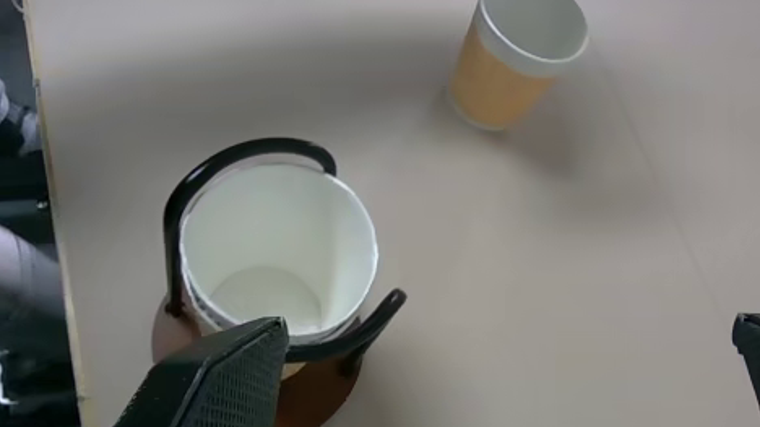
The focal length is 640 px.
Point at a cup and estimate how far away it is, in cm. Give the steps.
Location: (528, 30)
Opposite edges: (466, 37), (564, 68)
Size in the image = √((564 − 466)² + (68 − 37)²) = 103 px
Actual size ≈ 6.6 cm
Distance from the camera = focal length × actual size ÷ size in the image = 640 × 6.6 ÷ 103 = 41.0 cm
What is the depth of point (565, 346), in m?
0.408
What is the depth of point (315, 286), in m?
0.346
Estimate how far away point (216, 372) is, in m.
0.076
